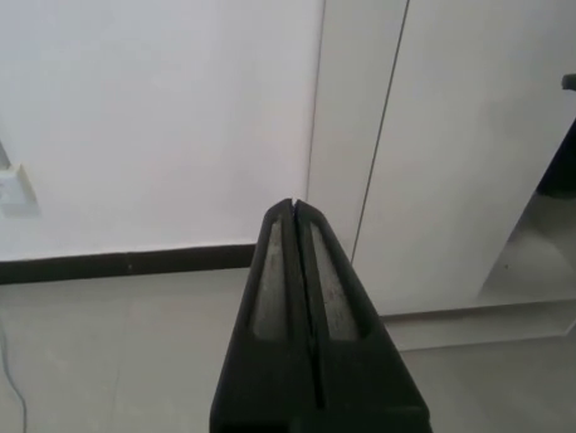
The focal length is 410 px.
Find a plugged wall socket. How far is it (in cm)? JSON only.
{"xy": [5, 184], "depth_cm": 75.3}
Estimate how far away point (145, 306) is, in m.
0.907
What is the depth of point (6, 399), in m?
0.766
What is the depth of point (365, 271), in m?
0.652
